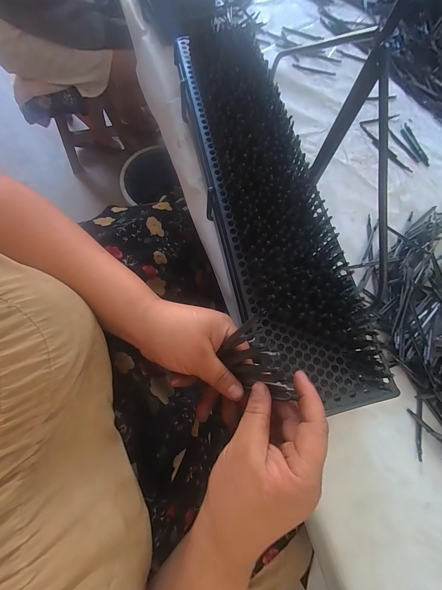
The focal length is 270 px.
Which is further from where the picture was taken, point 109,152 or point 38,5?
point 109,152

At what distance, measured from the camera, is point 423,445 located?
353 mm

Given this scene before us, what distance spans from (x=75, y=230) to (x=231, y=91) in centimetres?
29.2

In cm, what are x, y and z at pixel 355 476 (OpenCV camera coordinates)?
(17.2, 23.1, 33.8)

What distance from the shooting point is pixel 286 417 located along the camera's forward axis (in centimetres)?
22.6

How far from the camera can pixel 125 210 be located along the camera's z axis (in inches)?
21.06

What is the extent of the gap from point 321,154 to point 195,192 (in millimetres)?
217

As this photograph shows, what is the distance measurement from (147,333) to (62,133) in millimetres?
1052

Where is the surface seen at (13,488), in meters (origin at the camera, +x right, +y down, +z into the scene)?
(-0.123, 0.115, 0.158)

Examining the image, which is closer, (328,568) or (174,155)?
(328,568)

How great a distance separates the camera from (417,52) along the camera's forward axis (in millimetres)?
606

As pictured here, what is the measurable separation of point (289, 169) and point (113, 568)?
41.0cm

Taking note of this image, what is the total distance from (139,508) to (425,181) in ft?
2.150

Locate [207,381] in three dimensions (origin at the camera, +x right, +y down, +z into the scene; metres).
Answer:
(-0.012, 0.078, 0.242)

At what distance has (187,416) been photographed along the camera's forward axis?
336 mm

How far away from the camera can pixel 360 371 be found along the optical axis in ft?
0.971

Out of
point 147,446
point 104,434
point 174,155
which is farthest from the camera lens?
point 174,155

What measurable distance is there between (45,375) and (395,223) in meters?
0.537

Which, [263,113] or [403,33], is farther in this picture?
[403,33]

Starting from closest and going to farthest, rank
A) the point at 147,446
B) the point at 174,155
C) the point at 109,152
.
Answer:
the point at 147,446 < the point at 174,155 < the point at 109,152

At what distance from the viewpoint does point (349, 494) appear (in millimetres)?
331

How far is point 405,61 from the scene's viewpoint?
596 millimetres

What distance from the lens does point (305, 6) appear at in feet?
2.093
